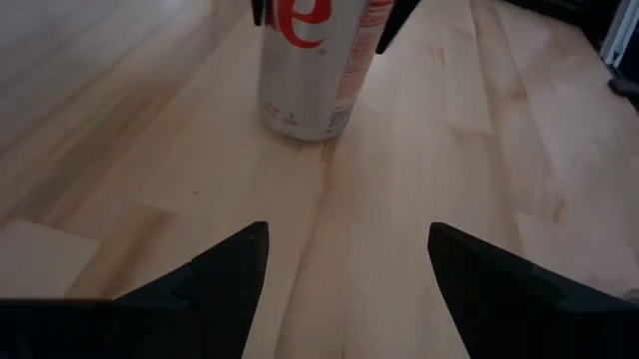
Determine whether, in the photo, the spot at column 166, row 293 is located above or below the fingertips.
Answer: below
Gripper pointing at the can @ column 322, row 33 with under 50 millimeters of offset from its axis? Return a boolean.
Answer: false
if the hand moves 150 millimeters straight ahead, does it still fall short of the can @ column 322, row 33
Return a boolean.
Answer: false
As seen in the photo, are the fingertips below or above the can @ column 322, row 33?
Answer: below
